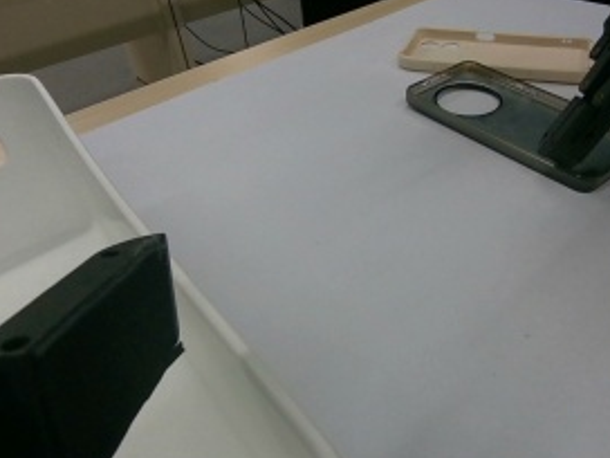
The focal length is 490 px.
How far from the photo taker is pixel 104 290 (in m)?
0.076

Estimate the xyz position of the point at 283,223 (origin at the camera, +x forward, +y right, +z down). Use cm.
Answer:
(29.2, -1.1, -0.3)

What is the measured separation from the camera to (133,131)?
0.402 metres

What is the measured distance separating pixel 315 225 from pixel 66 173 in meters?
0.137

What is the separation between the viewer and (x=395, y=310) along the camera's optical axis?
0.758ft

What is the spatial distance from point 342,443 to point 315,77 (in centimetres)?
33.9

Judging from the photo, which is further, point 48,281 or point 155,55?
point 155,55

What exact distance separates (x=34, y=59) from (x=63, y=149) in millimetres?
1495

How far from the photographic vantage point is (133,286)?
83 millimetres

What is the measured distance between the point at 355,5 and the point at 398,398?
5.043ft

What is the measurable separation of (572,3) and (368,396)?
52.7 centimetres

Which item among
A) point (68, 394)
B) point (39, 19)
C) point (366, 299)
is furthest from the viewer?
point (39, 19)

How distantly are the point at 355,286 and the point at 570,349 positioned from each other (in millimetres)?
104

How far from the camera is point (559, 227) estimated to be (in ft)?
0.850

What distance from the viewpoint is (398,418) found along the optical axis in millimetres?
191

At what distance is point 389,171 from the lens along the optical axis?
1.047 ft

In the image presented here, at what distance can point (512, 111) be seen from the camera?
35.4 centimetres

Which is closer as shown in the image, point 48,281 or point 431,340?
point 431,340

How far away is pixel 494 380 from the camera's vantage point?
19.6 centimetres

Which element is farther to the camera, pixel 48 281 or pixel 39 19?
pixel 39 19

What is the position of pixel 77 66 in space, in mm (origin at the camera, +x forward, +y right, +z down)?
(2420, -1068, -774)

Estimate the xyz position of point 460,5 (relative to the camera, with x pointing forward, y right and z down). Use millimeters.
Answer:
(548, 184, -263)

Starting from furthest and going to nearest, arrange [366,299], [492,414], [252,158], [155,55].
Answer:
1. [155,55]
2. [252,158]
3. [366,299]
4. [492,414]
